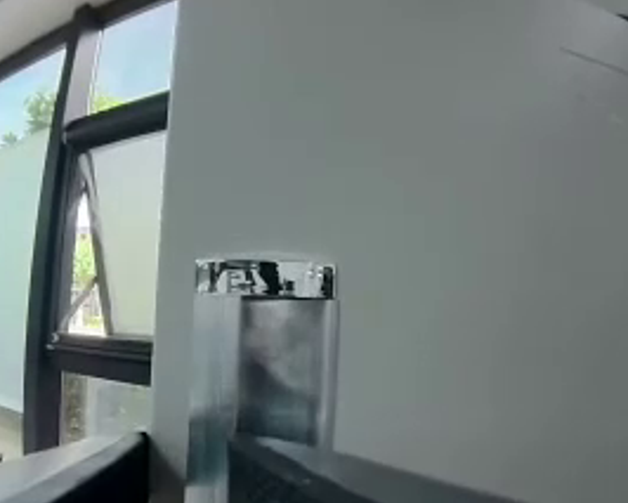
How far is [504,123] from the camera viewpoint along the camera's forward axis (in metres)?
0.141

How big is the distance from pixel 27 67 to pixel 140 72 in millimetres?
807

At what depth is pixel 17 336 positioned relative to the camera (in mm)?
1071

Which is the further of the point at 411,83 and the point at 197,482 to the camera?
the point at 411,83

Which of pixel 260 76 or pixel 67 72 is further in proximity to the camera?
pixel 67 72

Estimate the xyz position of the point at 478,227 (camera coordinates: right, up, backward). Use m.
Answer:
(0.059, 0.008, -0.132)

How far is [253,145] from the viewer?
4.61 inches

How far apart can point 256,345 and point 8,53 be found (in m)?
2.215

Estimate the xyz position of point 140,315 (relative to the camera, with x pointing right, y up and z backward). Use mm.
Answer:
(-584, -225, -1113)

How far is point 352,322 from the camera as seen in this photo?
118mm

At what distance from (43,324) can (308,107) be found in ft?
4.111

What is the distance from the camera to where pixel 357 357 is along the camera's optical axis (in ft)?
0.385

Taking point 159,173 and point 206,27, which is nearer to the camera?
point 206,27

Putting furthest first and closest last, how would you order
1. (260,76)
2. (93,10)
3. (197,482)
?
(93,10), (260,76), (197,482)

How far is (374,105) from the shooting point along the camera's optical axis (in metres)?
0.129

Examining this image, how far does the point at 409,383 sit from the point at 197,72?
12.8cm

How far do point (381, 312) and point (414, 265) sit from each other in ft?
0.065

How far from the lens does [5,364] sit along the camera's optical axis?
1063 millimetres

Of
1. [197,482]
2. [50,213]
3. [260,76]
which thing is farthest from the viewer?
[50,213]

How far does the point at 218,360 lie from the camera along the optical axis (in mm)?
106

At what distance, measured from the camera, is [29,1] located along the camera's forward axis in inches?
41.32

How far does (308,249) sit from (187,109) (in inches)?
2.43

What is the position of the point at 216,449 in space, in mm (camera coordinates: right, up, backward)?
(-27, -62, -100)
